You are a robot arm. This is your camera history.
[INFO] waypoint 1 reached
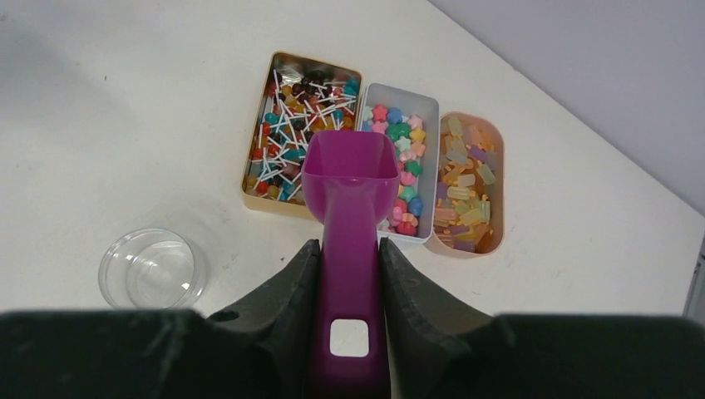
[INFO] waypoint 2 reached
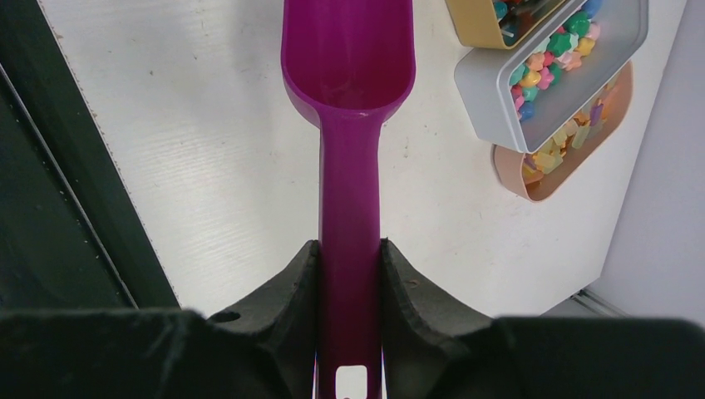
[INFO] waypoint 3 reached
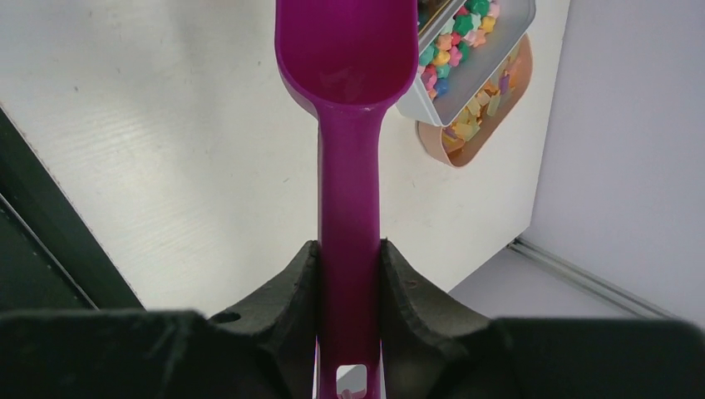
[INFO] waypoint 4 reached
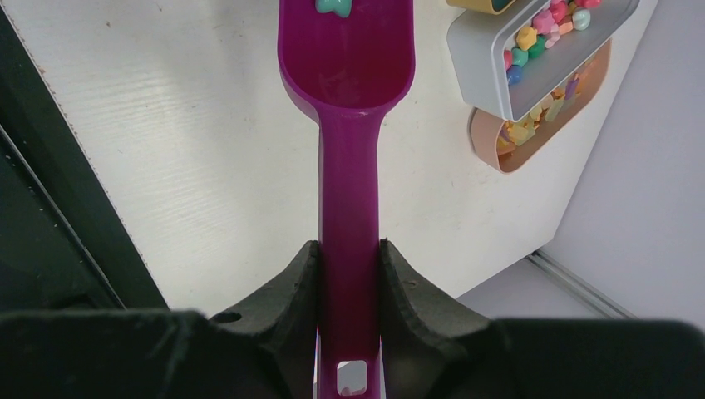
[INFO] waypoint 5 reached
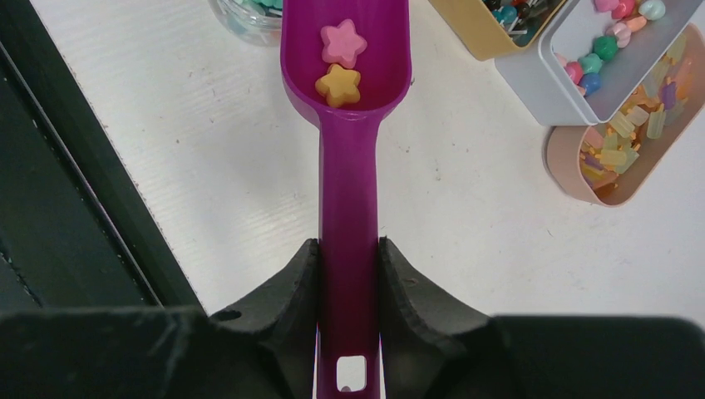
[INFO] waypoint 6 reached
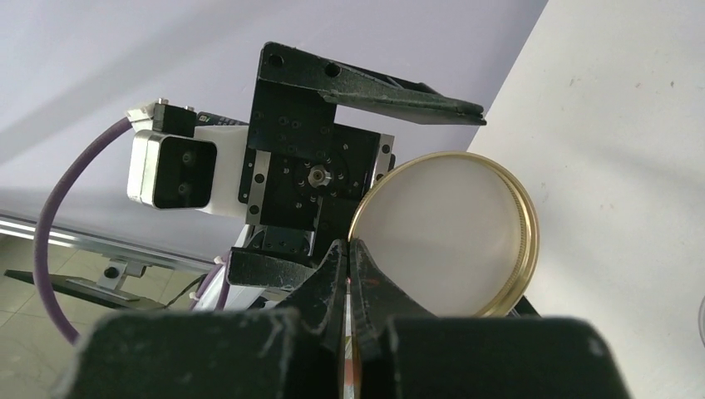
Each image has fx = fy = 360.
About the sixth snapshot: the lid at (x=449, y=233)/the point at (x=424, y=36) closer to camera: the lid at (x=449, y=233)
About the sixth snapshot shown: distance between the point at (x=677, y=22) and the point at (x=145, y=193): 50 cm
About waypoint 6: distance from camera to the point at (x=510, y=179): 15 cm
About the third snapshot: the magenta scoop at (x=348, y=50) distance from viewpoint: 14 cm
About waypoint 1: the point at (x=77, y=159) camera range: 39 cm
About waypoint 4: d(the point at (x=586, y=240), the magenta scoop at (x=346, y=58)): 74 cm
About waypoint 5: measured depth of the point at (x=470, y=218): 36 cm
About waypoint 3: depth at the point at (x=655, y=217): 60 cm
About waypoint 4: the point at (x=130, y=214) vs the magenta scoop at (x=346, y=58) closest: the magenta scoop at (x=346, y=58)
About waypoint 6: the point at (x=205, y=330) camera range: 3 cm
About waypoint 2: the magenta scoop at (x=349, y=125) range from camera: 13 cm
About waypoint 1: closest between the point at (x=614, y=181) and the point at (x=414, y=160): the point at (x=414, y=160)
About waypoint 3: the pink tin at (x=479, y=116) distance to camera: 49 cm
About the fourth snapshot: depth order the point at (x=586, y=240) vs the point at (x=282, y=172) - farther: the point at (x=586, y=240)
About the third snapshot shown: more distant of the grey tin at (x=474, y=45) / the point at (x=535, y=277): the point at (x=535, y=277)
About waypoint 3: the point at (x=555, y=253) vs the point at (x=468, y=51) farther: the point at (x=555, y=253)
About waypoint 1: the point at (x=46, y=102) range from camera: 40 cm
